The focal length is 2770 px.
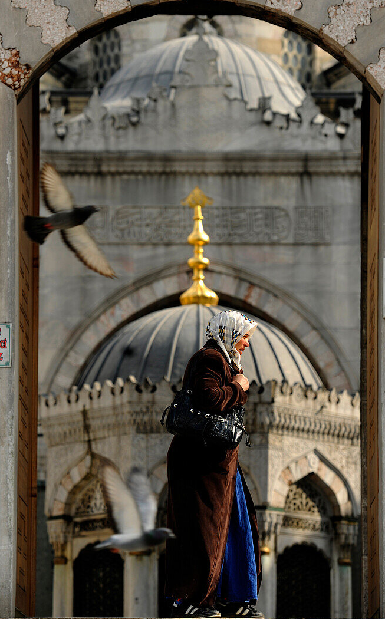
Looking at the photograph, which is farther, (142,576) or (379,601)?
(142,576)

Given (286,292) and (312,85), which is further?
(312,85)

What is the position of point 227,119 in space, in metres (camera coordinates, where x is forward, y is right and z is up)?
(39.51, 0.50, 2.72)

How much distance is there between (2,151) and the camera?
639 inches

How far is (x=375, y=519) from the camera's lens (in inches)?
638

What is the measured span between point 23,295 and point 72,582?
12515mm

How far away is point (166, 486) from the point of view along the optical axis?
94.5 feet

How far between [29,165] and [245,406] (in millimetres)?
10897

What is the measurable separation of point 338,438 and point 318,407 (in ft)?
2.08

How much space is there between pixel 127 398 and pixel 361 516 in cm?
1123

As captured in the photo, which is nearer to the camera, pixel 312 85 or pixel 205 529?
pixel 205 529

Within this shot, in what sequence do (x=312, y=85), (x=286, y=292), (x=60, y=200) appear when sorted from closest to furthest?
(x=60, y=200)
(x=286, y=292)
(x=312, y=85)

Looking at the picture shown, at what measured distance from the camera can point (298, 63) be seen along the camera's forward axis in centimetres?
4869

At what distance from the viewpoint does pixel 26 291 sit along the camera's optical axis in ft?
55.9

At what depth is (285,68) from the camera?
48.2 meters

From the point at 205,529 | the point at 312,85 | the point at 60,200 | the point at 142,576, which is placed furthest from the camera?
the point at 312,85

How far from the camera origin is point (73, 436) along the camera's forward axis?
2986cm

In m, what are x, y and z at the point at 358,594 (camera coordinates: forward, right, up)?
(30.35, 1.82, -3.13)

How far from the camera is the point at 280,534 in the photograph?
1132 inches

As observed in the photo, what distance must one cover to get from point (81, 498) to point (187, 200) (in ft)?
21.1

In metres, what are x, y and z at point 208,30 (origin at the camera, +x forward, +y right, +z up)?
(44.88, 0.26, 4.53)

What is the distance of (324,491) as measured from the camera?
97.3ft

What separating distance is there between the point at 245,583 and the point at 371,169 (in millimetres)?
3207
